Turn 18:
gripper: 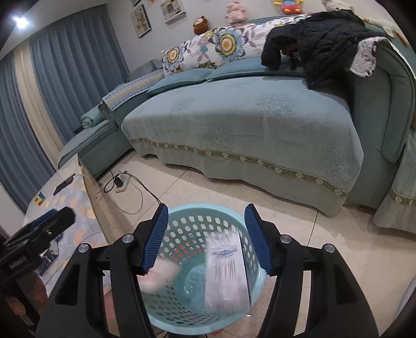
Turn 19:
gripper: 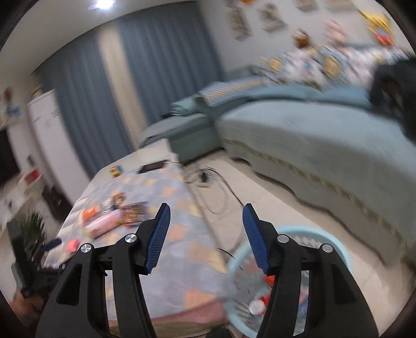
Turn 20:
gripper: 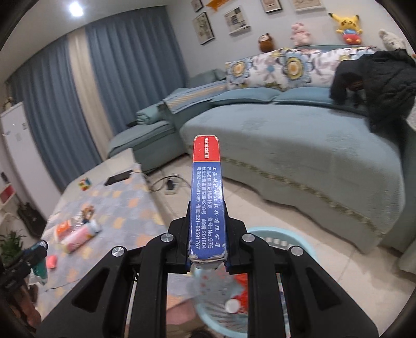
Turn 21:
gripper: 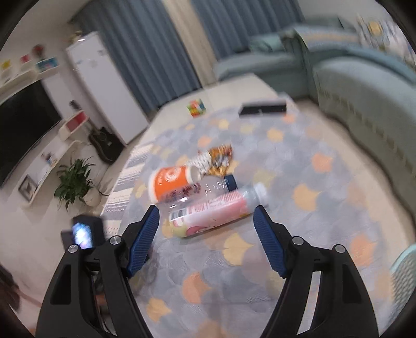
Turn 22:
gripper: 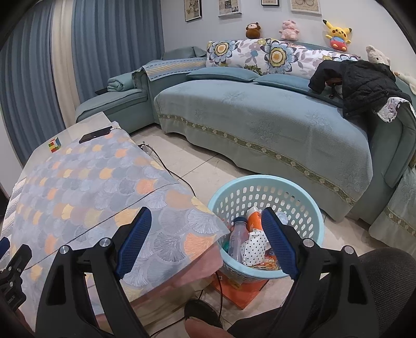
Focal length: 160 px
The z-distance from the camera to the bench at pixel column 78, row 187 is 30.9 centimeters.
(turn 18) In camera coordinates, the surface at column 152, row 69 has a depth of 161.5 centimeters.
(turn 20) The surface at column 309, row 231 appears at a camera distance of 59.5 centimeters.
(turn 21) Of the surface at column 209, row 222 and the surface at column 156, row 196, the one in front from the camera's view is the surface at column 209, row 222.
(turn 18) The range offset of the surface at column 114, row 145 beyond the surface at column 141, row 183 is 29.6 centimeters.
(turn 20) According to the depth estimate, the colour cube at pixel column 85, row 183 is 74.1 centimeters from the camera.
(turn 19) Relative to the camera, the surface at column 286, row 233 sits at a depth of 31.8 centimeters.
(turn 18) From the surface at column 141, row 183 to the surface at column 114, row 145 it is 62.6 centimeters.
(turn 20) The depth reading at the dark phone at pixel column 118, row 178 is 68.7 centimeters.
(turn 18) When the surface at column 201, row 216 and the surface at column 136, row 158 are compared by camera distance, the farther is the surface at column 136, row 158.
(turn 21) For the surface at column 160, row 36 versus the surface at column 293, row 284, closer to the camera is the surface at column 293, row 284.
